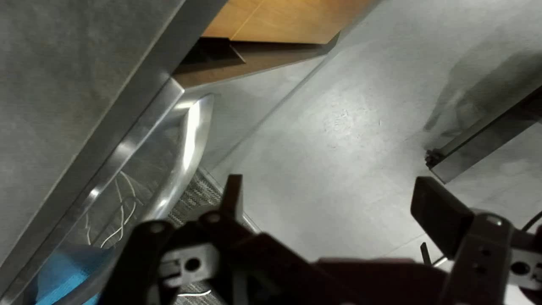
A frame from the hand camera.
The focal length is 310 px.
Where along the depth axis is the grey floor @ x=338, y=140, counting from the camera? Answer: About 40.0 inches from the camera.
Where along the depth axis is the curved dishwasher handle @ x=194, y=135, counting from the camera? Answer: About 10.7 inches from the camera.
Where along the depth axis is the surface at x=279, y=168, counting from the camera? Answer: About 44.9 inches from the camera.
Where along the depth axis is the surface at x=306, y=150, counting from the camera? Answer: About 42.2 inches from the camera.
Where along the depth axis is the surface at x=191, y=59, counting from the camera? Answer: About 9.8 inches from the camera.
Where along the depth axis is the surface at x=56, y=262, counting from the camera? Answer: About 13.2 inches from the camera.
